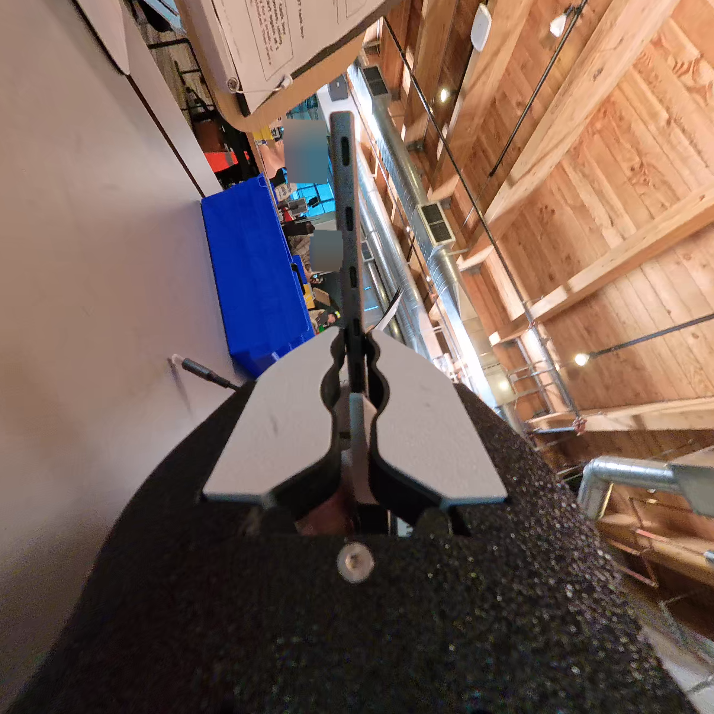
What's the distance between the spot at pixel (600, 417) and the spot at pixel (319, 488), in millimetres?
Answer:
About 3616 mm.
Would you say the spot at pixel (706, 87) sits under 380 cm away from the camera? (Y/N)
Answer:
Y
